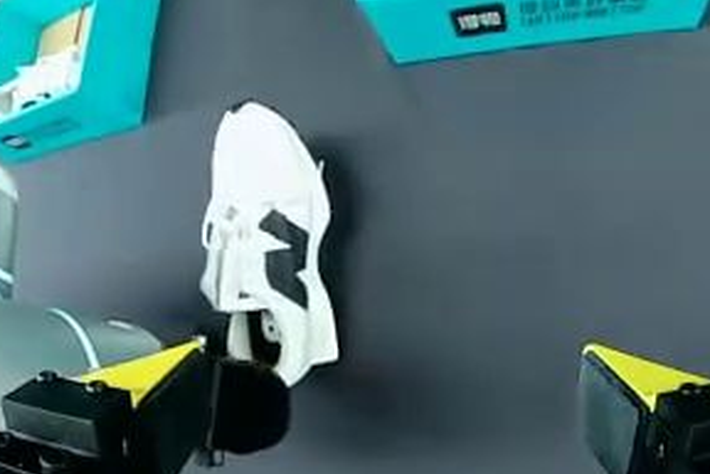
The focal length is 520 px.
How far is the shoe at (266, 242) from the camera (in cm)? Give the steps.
Real size: about 11.9 cm
Edges: (202, 247), (321, 239)
Size in pixels = sqrt((321 - 202)^2 + (247 - 239)^2) = 119 px
Distance = focal length * real size / size in pixels = 520 * 11.9 / 119 = 52.0 cm
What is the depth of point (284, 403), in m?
0.35
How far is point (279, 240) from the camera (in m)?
0.48
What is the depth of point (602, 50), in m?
0.55
